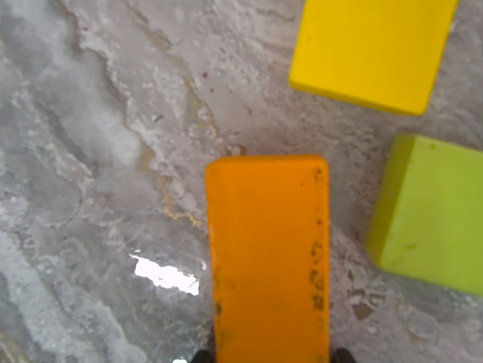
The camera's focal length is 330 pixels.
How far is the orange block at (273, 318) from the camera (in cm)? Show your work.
Actual size ≈ 2.7 cm
Edges: (215, 320), (328, 318)
Size in pixels = √((328 − 215)² + (320 − 318)²) = 113 px
Depth = focal length × actual size / size in pixels = 330 × 2.7 / 113 = 7.9 cm
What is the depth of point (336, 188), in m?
0.089
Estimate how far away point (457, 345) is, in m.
0.095
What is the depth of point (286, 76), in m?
0.084
